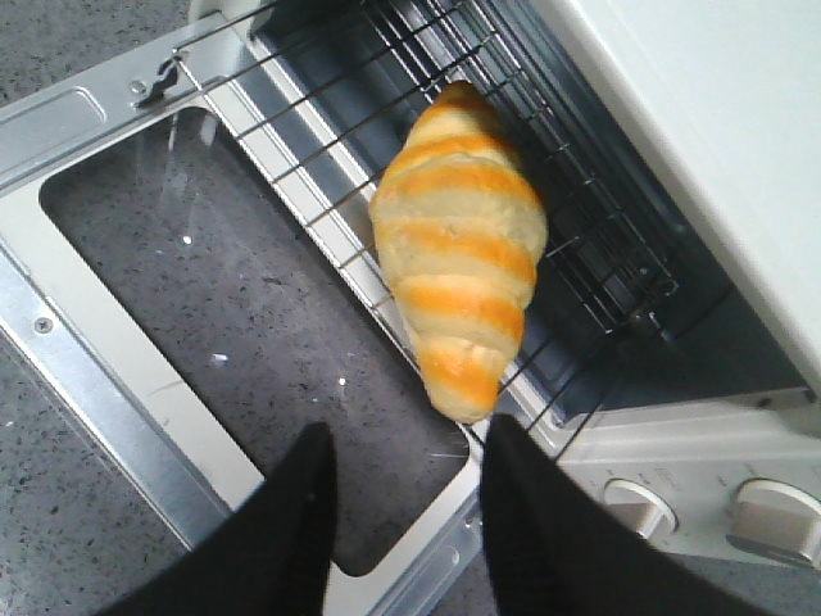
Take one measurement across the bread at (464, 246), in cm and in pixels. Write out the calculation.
True span ≈ 11.4 cm
Edges: (418, 119), (508, 363)
Span in the image = √((508 − 418)² + (363 − 119)²) = 260 px
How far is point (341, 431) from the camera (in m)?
0.327
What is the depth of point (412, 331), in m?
0.268
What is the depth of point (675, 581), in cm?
6.5
